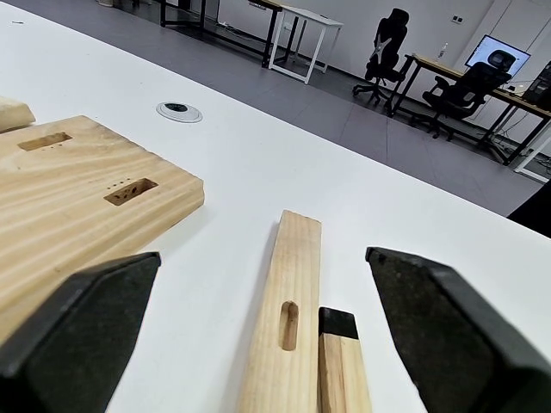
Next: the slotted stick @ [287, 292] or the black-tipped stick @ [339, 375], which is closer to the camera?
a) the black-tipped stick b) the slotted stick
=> a
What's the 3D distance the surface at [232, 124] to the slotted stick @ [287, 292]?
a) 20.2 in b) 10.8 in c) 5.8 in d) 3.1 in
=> b
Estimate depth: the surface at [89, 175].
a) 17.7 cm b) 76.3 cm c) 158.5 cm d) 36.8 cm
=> a
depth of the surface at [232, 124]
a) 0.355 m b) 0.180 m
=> a
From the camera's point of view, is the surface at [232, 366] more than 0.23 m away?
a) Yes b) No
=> b
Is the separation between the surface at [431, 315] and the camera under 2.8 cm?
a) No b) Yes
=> a
